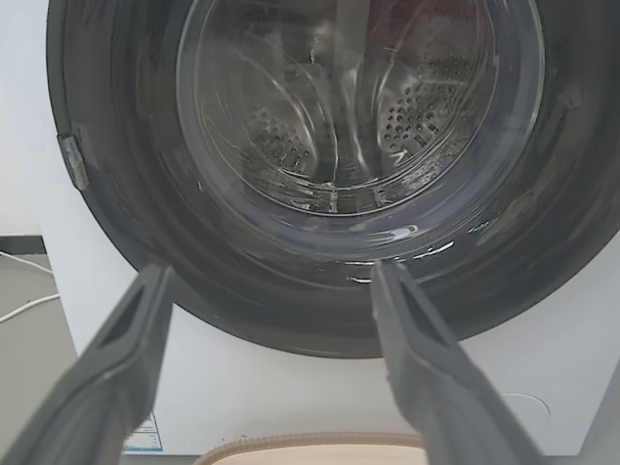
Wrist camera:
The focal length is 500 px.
the surface at (338,326) depth value (centimeters) = 49.3
camera range to the surface at (343,75) (centimeters) = 46.0
closer: the surface at (231,6) or the surface at (546,400) = surface at (231,6)
foreground pick, the surface at (101,235) vs the surface at (137,61) = surface at (137,61)
measured distance the surface at (231,6) to the surface at (137,61) (centimeters) = 8.9
Euclidean the surface at (48,178)–the surface at (343,75) (centimeters) = 28.6
the surface at (48,178) z-depth (centimeters) = 45.3
